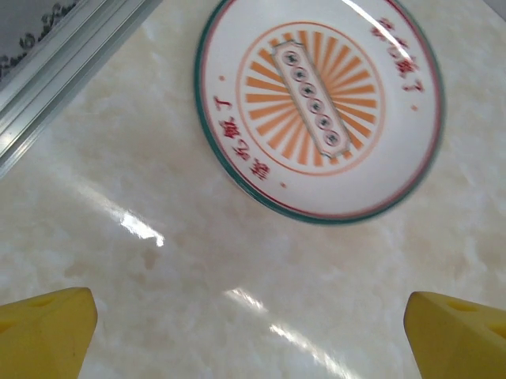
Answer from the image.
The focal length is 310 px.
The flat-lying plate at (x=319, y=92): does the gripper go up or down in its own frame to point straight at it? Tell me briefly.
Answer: Go up.
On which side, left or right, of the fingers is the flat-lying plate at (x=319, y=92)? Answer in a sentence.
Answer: In this image, the flat-lying plate at (x=319, y=92) sits on the gripper's right.
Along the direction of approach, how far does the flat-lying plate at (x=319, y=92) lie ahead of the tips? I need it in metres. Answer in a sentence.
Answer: The along-axis distance from the fingertips to the flat-lying plate at (x=319, y=92) works out to 0.192 metres.
